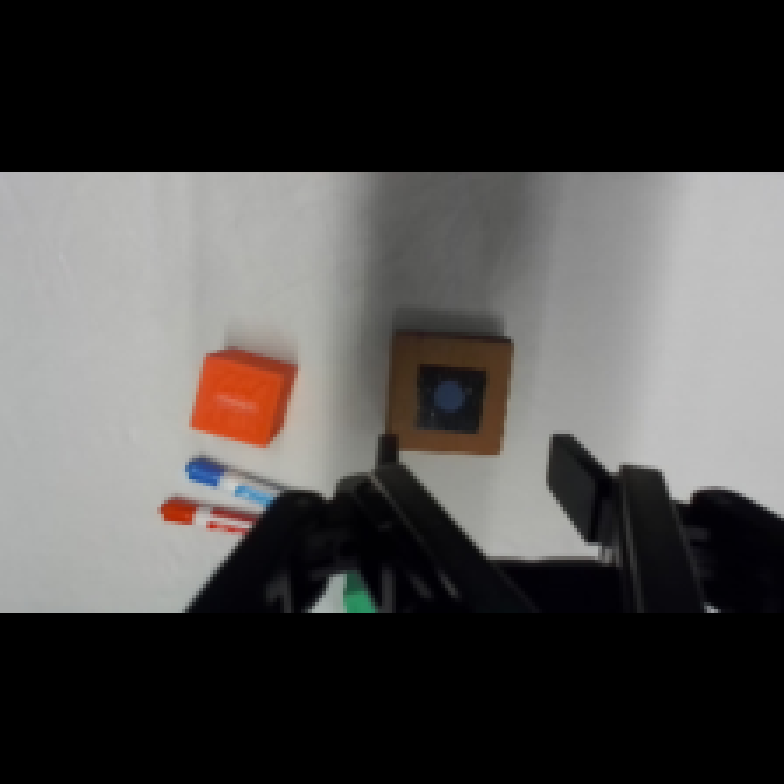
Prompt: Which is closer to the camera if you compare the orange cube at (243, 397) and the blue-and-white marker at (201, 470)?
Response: the orange cube

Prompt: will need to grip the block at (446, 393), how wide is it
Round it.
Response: approximately 3 inches

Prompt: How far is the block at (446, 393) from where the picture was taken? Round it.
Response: approximately 12 inches

